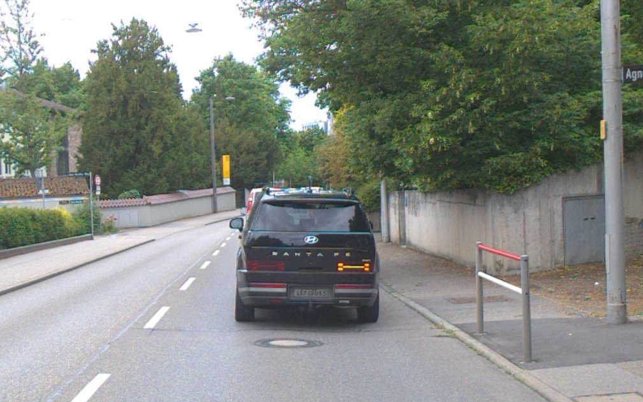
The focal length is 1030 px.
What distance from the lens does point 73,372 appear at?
9.62 metres

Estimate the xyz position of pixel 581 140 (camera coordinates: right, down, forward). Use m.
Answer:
(4.84, -1.06, 19.46)

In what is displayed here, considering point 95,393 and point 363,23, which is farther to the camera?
point 363,23

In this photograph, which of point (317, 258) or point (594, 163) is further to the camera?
point (594, 163)

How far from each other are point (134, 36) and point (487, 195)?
57585 millimetres

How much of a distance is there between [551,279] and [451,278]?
219cm

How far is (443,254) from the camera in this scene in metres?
24.8

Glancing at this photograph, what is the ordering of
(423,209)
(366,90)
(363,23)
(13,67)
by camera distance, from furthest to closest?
(13,67), (423,209), (366,90), (363,23)

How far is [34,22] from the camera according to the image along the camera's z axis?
6407cm

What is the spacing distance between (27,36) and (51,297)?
4931 cm

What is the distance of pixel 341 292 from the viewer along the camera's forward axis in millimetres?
12486

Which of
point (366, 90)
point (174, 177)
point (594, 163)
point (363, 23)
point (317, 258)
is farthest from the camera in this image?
point (174, 177)

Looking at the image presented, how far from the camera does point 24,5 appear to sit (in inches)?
2478

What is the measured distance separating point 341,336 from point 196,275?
33.9 feet

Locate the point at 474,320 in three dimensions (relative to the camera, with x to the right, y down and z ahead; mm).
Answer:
(1960, 1457, 13343)

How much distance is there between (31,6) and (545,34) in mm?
51366

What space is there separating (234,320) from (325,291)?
1.95 meters

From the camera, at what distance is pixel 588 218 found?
65.0 feet

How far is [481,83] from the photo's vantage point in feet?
61.6

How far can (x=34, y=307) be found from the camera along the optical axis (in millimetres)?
17000

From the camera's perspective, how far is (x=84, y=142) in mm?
73398

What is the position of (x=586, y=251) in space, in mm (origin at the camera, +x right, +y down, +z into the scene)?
(5065, 923, 19946)

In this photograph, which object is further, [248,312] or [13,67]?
[13,67]
